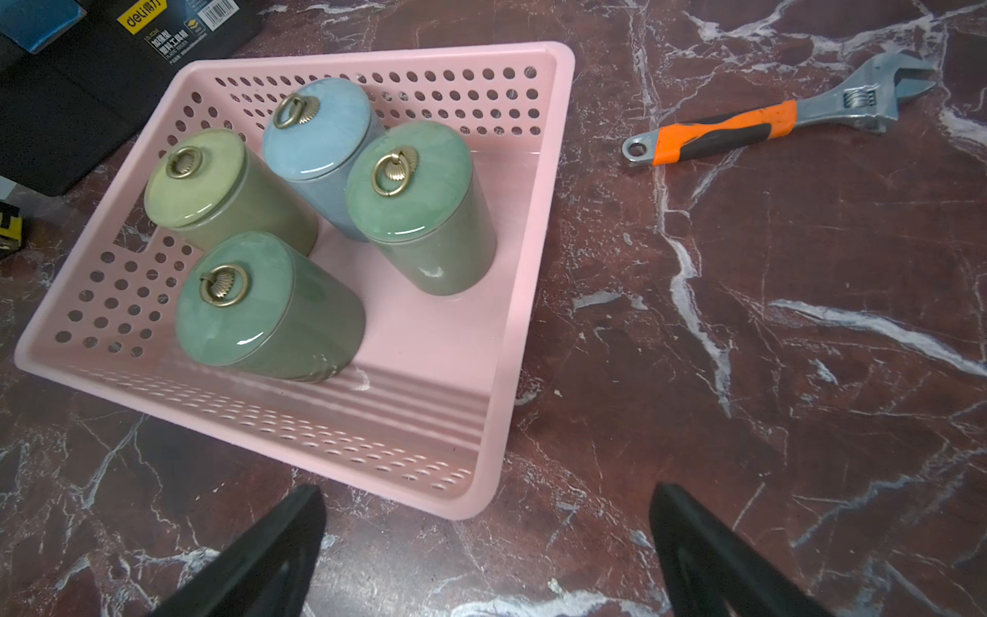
- Want the blue canister @ (x=324, y=125) farther from the image centre? Push it from which side, right or left?
= right
- Facing the same way as the lens, would the blue canister @ (x=324, y=125) be off to your right or left?
= left
